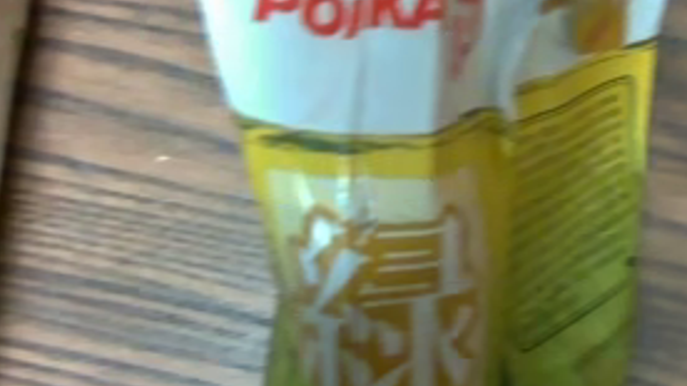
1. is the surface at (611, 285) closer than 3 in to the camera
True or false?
False.
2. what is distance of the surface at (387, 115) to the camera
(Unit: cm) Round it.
Estimated at 8 cm.
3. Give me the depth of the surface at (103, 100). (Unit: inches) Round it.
It's about 5 in away.
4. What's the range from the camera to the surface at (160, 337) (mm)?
Looks like 149 mm.
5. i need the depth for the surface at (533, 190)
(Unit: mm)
It's 92 mm away.
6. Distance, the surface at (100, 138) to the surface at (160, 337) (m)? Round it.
Straight line: 0.04 m.
